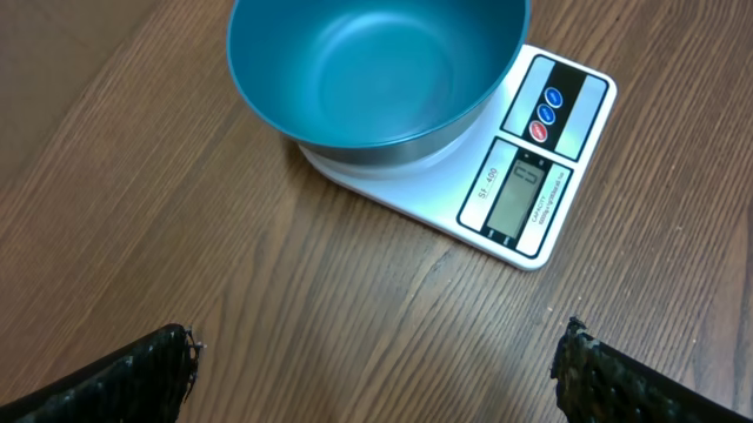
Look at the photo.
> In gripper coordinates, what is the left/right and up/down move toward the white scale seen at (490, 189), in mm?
It's 73 mm right and 24 mm down.
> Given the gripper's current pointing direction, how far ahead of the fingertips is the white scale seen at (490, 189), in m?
That'd be 0.160 m.
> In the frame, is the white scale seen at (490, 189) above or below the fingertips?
In the frame, the white scale seen at (490, 189) is above the fingertips.
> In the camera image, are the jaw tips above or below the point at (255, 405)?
In the camera image, the jaw tips are above the point at (255, 405).
